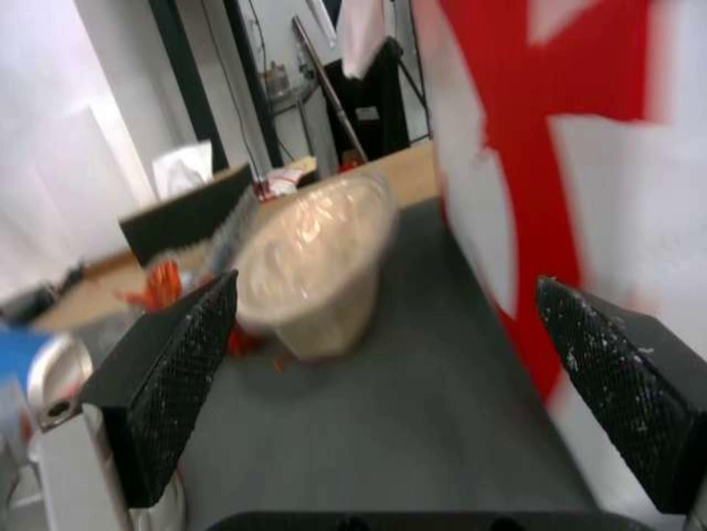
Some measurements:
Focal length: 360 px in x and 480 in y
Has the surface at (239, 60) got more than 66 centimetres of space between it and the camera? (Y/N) Y
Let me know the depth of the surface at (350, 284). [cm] 25.6
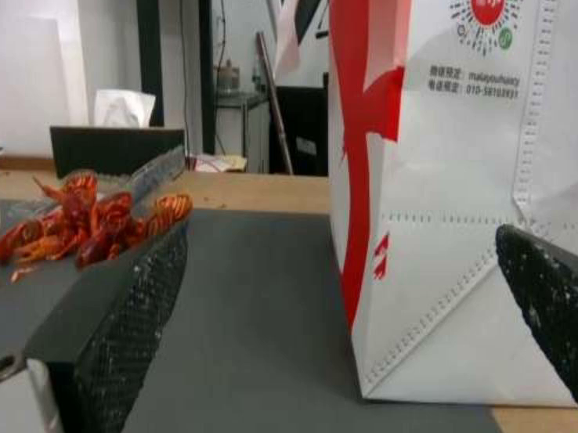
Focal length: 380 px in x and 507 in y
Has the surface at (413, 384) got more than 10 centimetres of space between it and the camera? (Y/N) Y
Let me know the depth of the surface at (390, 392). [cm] 25.5
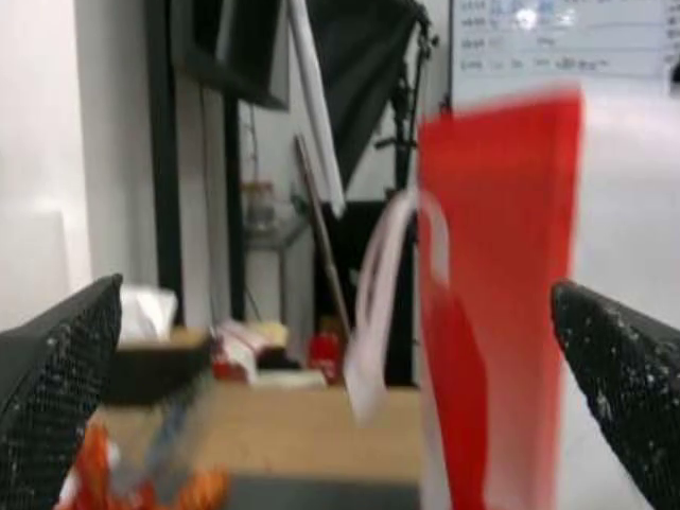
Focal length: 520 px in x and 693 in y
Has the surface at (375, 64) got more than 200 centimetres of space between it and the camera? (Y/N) N
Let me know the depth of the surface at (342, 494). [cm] 57.7
